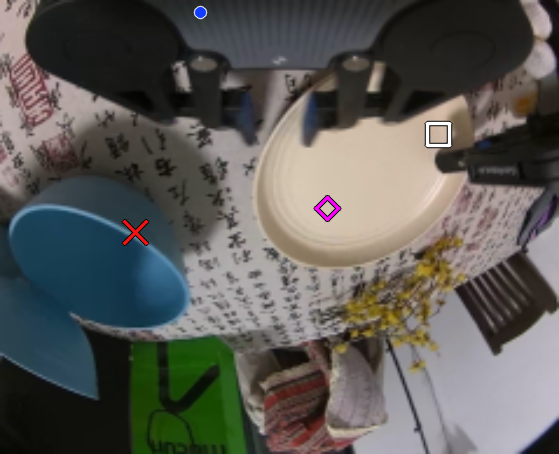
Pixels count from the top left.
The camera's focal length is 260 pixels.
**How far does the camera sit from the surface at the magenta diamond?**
About 212 millimeters

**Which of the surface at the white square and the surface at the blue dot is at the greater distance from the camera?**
The surface at the white square

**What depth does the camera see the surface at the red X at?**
About 126 millimeters

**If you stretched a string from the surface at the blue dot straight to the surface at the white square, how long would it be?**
About 208 millimeters

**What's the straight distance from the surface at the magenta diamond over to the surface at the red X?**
About 146 millimeters

